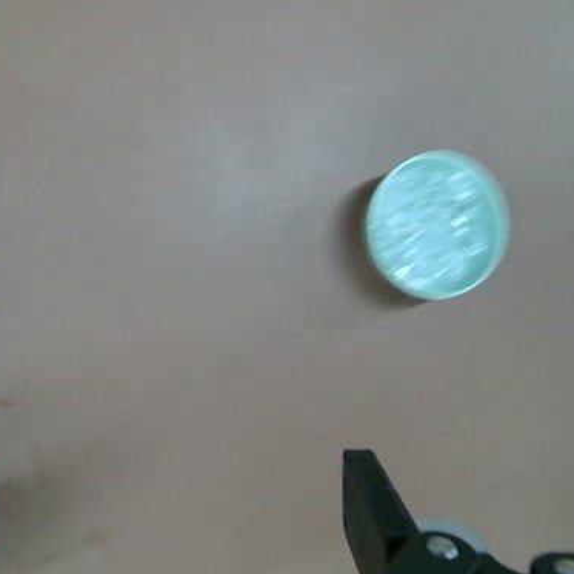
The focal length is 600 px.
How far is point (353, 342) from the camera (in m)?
0.587
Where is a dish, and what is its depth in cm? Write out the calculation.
Location: (439, 223)
Edges: (386, 175), (488, 277)
Apparent size = √((488 − 386)² + (277 − 175)²) = 144 px
Physical size ≈ 13.5 cm
Distance = focal length × physical size ÷ apparent size = 600 × 13.5 ÷ 144 = 56.2 cm
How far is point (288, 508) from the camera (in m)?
0.571
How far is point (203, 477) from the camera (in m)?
0.559
